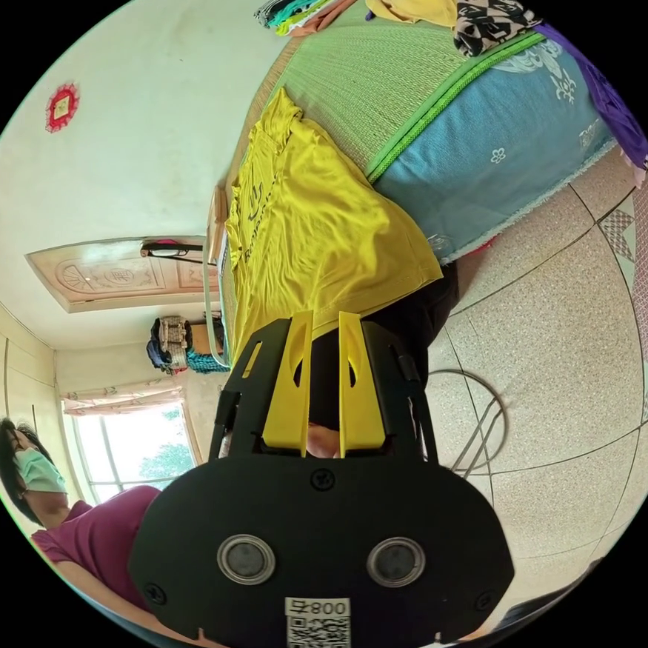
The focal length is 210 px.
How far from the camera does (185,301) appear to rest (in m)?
1.93

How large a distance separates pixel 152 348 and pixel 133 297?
0.59 metres

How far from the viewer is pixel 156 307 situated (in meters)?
1.78

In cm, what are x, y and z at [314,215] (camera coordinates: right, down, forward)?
(-1.3, -15.0, 26.6)

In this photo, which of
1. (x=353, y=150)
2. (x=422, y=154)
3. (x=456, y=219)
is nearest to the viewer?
(x=422, y=154)

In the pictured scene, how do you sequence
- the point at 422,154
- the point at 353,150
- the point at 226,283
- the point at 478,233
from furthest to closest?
the point at 226,283
the point at 478,233
the point at 353,150
the point at 422,154

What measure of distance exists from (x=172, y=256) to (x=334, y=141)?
1.52 metres

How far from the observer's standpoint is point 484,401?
522mm

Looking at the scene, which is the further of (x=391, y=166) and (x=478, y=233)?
(x=478, y=233)

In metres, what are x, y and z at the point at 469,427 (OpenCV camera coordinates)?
(0.502, 0.358, 0.561)

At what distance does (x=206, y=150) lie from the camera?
2.338ft

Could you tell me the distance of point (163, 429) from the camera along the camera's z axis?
2.17 metres

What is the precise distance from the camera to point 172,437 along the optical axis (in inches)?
86.68

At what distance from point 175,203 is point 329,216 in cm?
125.7

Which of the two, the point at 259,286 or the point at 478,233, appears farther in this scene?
the point at 259,286

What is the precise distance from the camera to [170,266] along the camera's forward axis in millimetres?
1432

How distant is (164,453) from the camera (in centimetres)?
205.0

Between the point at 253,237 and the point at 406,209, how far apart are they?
47.1cm

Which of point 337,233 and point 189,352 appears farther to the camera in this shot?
point 189,352

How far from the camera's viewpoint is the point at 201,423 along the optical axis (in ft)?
7.94

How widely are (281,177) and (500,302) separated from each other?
656 mm

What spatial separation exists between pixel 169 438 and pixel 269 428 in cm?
341.2

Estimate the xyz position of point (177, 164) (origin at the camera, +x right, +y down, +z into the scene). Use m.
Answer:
(-0.750, -0.818, 0.704)
